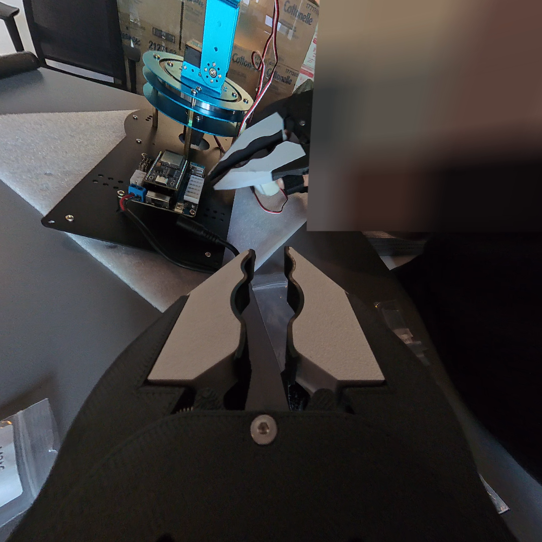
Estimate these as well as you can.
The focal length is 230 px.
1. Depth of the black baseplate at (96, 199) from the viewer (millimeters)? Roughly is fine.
~190 millimetres.
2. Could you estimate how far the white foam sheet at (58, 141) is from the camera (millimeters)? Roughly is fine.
~224 millimetres.
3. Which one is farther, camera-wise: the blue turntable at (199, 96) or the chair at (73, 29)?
The chair.
